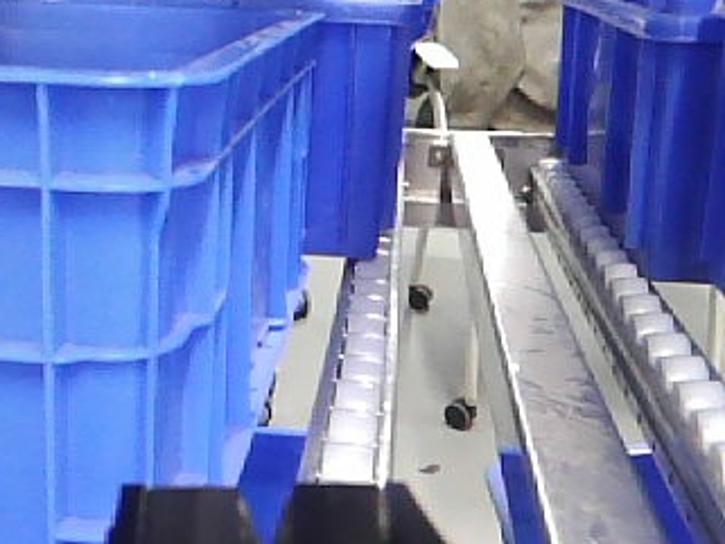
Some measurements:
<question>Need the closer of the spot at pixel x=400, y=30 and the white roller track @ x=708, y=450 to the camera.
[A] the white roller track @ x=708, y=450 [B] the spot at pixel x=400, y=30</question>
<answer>A</answer>
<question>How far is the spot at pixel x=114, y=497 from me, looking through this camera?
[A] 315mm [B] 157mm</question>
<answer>A</answer>
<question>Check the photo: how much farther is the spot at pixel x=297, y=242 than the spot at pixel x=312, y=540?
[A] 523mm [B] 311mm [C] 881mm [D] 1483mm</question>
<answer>A</answer>
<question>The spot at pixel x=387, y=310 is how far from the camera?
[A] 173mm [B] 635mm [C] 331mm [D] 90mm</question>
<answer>B</answer>
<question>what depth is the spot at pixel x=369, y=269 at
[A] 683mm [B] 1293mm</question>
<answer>A</answer>
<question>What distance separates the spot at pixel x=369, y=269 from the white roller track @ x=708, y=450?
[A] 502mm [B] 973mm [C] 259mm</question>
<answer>C</answer>
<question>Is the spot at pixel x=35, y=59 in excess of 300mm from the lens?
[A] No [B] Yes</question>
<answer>B</answer>
